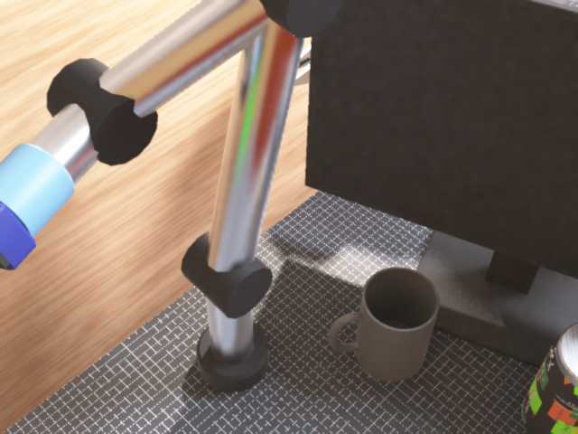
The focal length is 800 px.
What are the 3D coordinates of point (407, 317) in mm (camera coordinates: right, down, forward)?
(142, 120, 956)

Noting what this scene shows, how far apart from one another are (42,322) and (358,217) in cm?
46.3

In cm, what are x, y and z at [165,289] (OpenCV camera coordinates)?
(-20.2, 11.9, 131.5)

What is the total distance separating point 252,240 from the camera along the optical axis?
749 mm

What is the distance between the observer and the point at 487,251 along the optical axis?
1035mm

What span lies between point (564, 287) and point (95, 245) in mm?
623

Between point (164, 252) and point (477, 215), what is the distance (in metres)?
0.532

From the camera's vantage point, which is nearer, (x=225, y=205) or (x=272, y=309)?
(x=225, y=205)

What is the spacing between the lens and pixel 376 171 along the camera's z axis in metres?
0.933

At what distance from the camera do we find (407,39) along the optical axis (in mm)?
781

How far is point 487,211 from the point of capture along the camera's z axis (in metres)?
0.903

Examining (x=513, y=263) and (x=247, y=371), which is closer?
(x=247, y=371)

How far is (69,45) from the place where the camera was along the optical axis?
87.6 cm

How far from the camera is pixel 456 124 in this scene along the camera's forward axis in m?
0.831

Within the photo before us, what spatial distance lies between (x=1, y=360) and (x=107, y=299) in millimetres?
178

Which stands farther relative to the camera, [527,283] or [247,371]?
[527,283]

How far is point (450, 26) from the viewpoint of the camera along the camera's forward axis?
0.750 metres
